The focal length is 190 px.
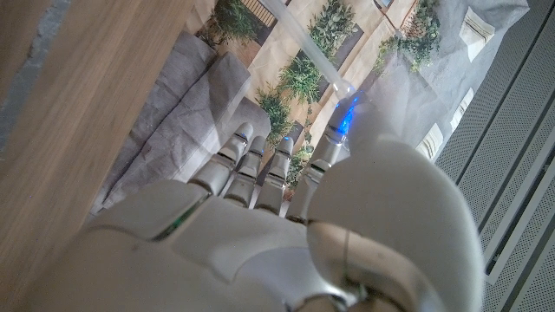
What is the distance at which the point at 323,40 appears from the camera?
490mm

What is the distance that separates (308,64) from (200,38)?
254mm

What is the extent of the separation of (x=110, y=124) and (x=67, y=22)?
0.190 m

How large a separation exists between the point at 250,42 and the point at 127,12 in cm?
24.2

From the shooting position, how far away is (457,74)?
603 millimetres

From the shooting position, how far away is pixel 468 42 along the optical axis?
0.589 meters

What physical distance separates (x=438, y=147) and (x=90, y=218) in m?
1.000

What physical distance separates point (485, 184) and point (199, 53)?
1.551 metres

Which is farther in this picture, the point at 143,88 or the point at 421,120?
the point at 421,120

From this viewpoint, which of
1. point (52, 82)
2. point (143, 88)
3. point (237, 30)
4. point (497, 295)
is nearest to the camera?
point (52, 82)

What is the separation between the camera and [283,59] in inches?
18.16

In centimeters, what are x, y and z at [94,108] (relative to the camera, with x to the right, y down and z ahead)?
(-26.5, -7.1, 27.4)

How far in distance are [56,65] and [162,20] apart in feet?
0.635

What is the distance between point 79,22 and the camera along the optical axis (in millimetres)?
189

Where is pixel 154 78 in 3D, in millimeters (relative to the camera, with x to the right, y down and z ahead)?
(-265, -164, 405)

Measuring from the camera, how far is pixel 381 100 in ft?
1.813

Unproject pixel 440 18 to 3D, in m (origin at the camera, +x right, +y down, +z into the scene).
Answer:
(0.465, -0.389, 0.563)

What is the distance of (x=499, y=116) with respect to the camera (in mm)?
1190

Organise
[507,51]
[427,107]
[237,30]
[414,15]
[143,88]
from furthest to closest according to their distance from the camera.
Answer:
1. [507,51]
2. [427,107]
3. [414,15]
4. [237,30]
5. [143,88]

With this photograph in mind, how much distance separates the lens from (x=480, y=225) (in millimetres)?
1044

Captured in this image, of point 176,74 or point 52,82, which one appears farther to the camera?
point 176,74

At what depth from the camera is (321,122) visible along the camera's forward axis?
0.523 metres

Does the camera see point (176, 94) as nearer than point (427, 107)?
Yes
